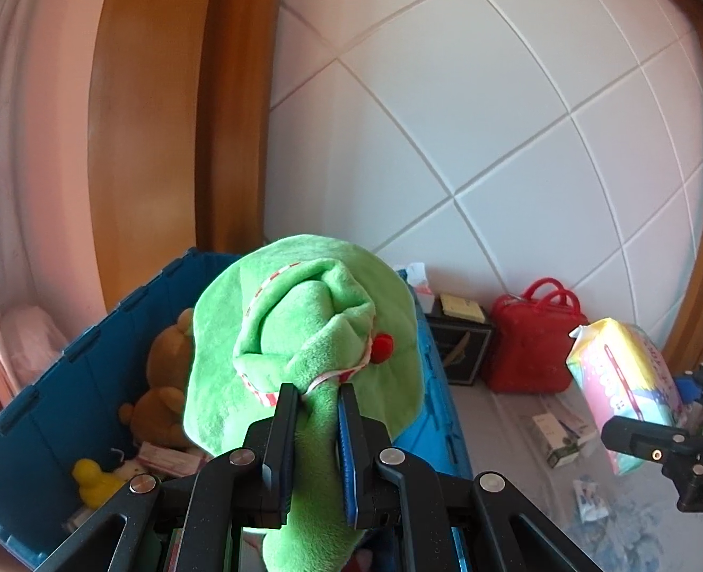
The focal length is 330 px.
[INFO] the spot at (x=504, y=289) depth: 81 centimetres.
[INFO] green plush toy pixel: (x=302, y=327)
[INFO] blue crate position in the image: (x=59, y=369)
